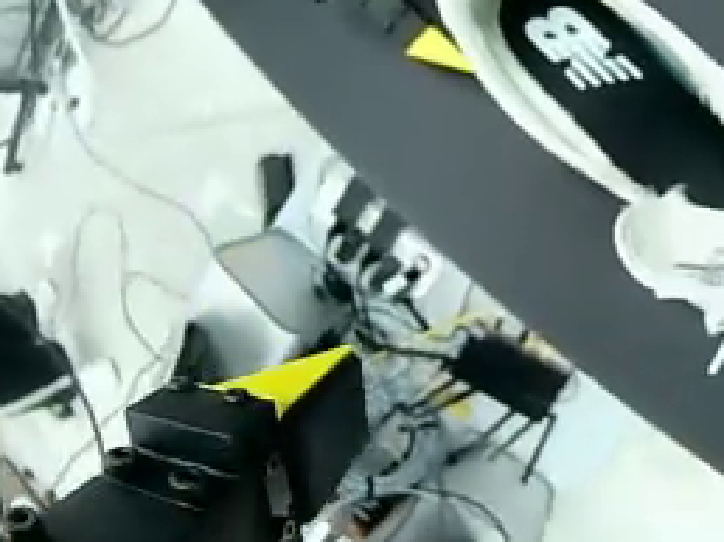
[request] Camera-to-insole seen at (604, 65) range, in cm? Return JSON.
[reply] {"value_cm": 26.2}
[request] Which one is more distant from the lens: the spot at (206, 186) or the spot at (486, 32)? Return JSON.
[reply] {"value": "spot at (206, 186)"}
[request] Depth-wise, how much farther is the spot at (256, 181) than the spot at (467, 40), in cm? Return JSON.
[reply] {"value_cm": 115.3}
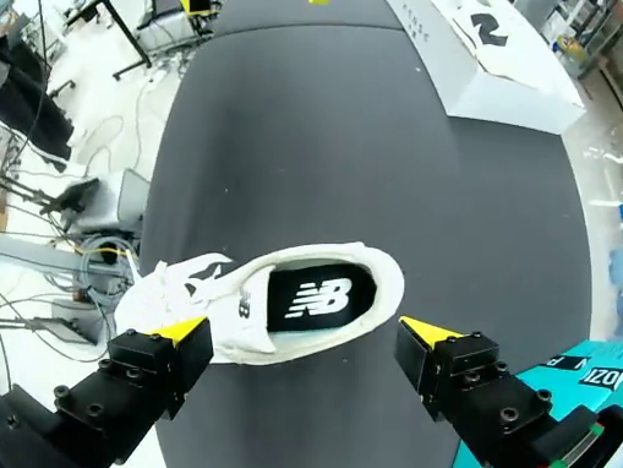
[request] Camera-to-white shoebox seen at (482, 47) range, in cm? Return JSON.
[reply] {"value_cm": 30.8}
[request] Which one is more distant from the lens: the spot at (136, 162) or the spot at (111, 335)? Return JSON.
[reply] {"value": "spot at (136, 162)"}
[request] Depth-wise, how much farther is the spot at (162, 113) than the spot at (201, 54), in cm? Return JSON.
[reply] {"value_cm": 86.2}
